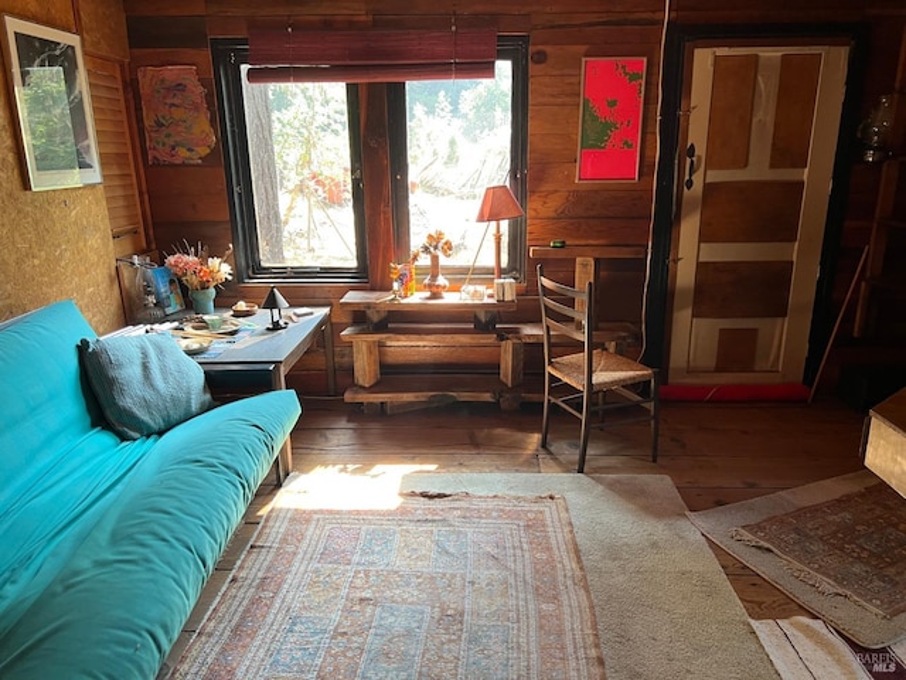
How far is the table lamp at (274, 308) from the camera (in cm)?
294.7
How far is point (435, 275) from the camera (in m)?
3.36
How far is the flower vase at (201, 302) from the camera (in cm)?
325.0
